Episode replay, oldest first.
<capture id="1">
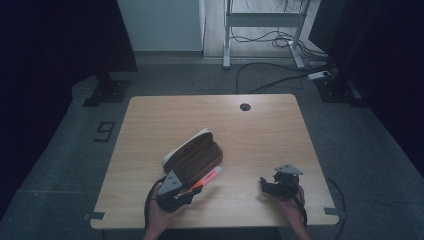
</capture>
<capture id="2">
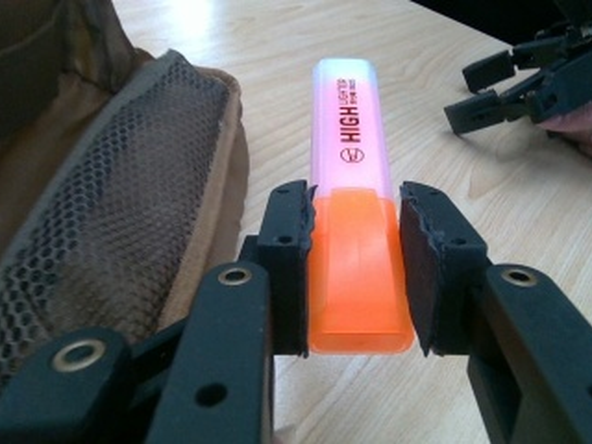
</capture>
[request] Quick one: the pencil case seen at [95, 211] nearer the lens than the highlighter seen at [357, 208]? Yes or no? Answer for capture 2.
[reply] No.
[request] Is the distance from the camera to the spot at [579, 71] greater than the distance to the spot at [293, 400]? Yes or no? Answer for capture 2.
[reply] Yes.
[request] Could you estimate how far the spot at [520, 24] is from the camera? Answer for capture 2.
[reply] Roughly 55 centimetres.
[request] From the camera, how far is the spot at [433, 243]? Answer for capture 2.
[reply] Roughly 8 centimetres.
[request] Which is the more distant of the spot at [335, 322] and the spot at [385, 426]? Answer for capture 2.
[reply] The spot at [385, 426].
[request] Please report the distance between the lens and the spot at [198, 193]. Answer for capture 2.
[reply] Roughly 18 centimetres.
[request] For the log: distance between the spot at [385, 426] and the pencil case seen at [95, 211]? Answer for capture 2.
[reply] Roughly 14 centimetres.
